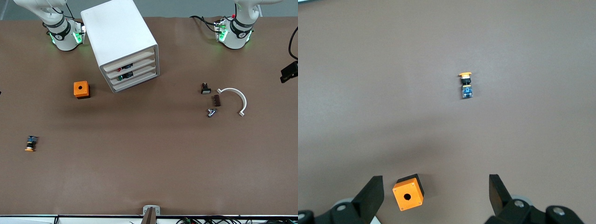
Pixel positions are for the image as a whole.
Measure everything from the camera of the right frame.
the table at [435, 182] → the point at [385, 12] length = 569 mm
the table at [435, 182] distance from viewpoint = 611 mm
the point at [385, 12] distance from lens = 552 mm
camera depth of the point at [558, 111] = 586 mm
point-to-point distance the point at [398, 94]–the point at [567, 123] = 560 mm
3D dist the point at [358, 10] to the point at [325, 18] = 105 mm
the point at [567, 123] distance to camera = 590 mm
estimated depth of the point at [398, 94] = 579 mm
